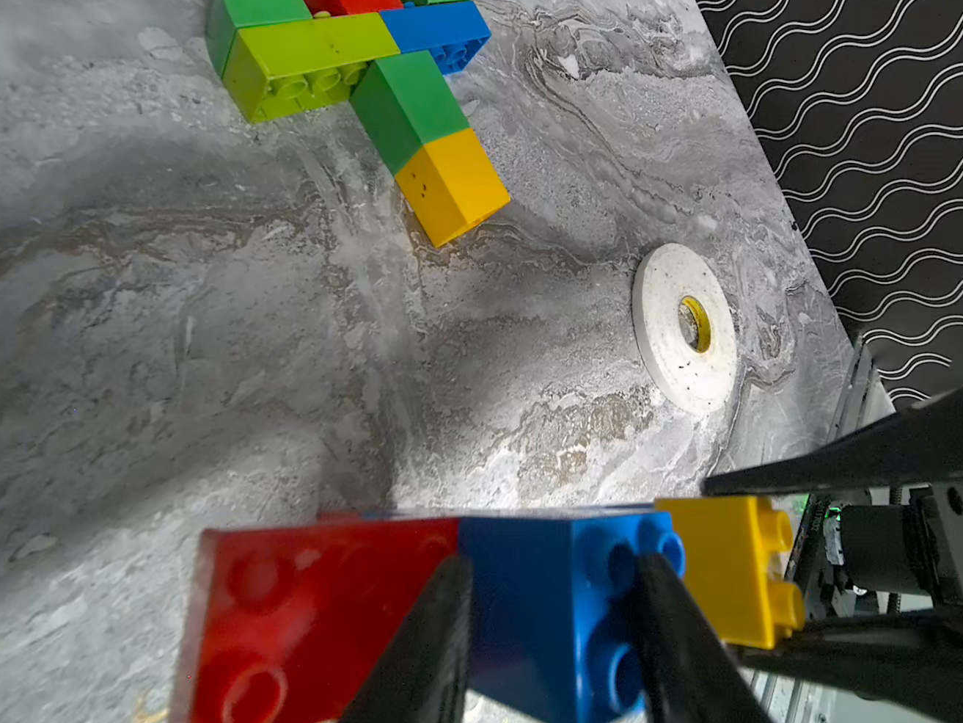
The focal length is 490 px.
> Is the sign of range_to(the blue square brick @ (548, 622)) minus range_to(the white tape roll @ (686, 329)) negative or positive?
negative
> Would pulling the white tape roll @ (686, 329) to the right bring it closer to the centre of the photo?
no
